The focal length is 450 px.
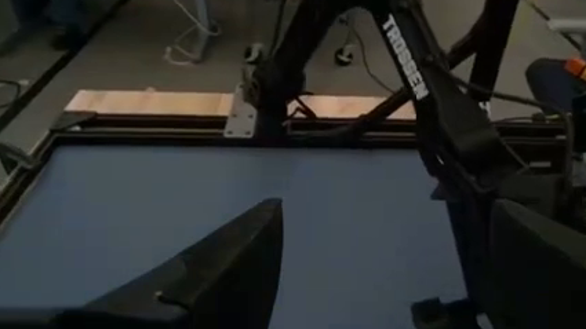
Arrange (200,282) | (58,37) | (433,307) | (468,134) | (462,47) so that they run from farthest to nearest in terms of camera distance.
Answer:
1. (58,37)
2. (462,47)
3. (433,307)
4. (468,134)
5. (200,282)

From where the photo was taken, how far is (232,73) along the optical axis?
9.431 feet

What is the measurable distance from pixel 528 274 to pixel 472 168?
1.111ft

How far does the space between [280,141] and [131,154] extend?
255 mm

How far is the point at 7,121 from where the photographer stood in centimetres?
244.1

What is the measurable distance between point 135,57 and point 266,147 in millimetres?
2489

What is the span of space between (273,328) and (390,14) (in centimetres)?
38.2

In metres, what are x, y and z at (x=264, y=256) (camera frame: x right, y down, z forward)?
(-0.005, 0.018, 0.091)

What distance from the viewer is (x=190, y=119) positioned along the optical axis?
876 millimetres

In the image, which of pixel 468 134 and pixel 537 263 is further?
pixel 468 134

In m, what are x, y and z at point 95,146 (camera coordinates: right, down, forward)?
(-0.339, -0.032, 0.826)

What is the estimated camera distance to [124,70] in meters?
2.883

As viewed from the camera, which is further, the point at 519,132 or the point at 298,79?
the point at 519,132

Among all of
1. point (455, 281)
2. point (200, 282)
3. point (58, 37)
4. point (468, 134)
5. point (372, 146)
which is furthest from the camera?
point (58, 37)

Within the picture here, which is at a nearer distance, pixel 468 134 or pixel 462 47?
pixel 468 134

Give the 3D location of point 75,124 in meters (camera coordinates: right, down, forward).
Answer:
(-0.388, -0.073, 0.855)

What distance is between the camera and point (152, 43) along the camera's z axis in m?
3.185

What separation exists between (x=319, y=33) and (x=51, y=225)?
0.465 metres

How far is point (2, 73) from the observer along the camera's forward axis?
282.4cm

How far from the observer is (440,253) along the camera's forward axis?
2.045 feet

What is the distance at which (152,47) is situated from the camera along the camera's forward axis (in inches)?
123.16

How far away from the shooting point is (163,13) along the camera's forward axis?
3.598 metres

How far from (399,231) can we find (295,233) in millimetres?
154
